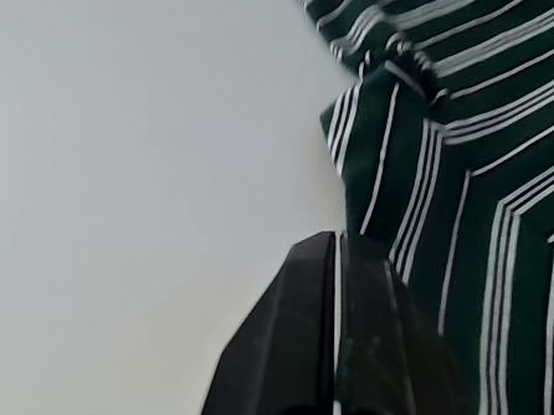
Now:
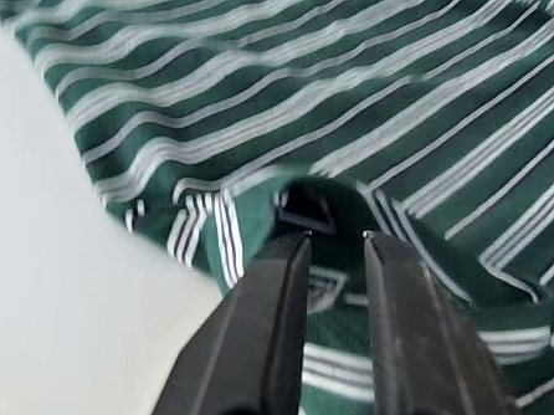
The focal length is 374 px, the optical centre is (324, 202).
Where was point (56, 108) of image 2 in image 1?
out of view
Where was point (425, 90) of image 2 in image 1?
out of view
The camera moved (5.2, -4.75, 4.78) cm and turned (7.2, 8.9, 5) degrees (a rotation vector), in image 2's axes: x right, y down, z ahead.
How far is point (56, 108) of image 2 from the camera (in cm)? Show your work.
Same point in image 1: out of view, so can't triangulate
Estimated depth: about 16.6 cm
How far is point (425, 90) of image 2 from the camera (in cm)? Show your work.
Same point in image 1: out of view, so can't triangulate
Estimated depth: about 21.5 cm
